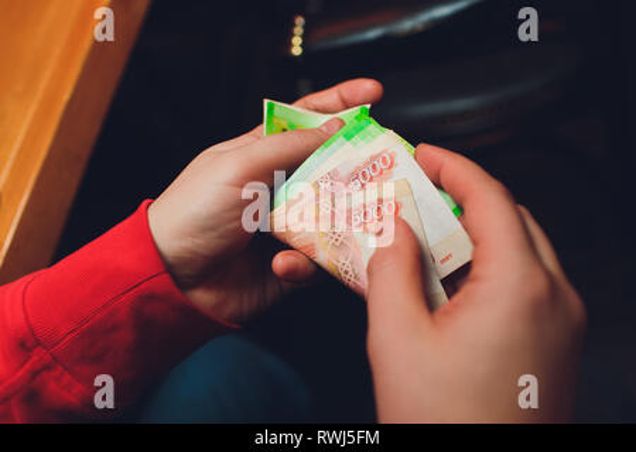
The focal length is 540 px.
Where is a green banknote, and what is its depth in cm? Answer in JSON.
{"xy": [342, 137], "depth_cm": 24.5}
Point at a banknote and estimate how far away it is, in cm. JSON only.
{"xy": [382, 167], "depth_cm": 24.3}
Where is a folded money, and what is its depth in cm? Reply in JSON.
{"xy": [363, 204], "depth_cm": 23.8}
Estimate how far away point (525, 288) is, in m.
0.170
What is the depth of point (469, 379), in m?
0.167
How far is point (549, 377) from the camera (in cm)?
17.0
